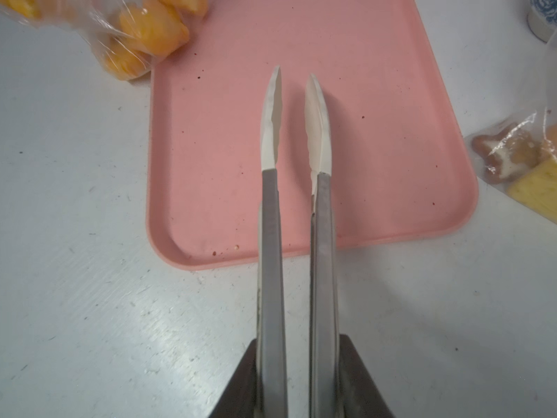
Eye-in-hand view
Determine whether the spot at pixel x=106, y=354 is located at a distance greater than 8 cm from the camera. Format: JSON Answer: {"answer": true}
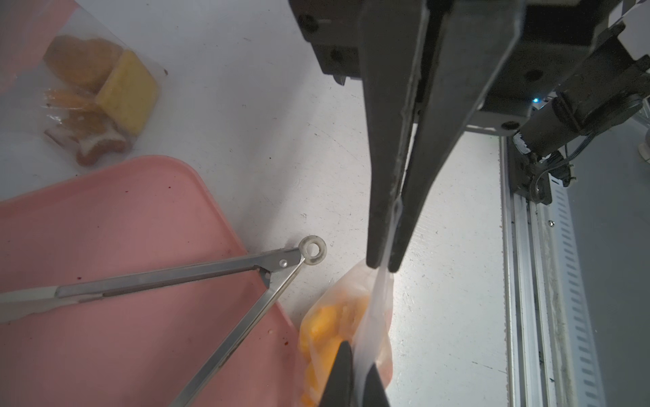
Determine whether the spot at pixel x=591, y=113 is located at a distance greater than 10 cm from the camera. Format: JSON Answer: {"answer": true}
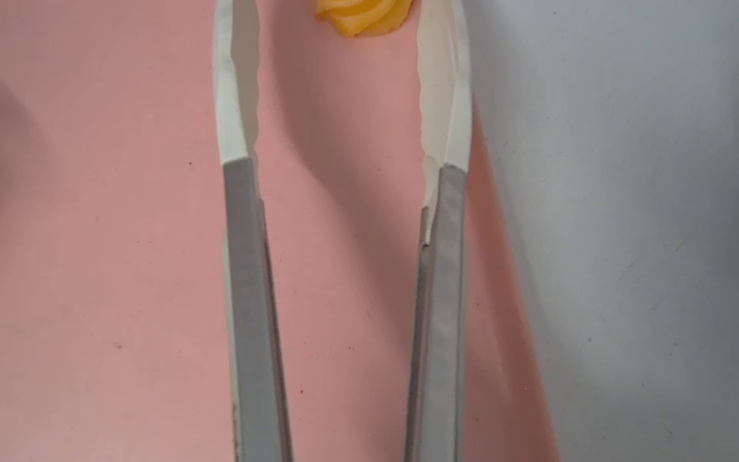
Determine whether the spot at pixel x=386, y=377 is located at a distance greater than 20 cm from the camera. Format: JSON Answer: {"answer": false}
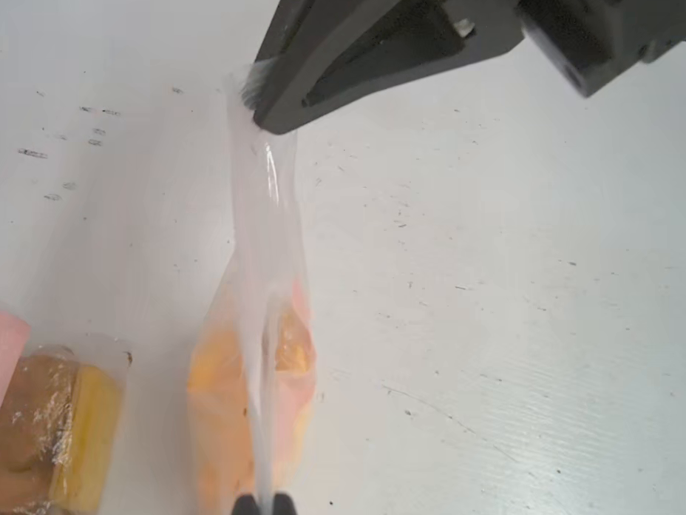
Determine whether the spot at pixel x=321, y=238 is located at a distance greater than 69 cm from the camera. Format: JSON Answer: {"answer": false}
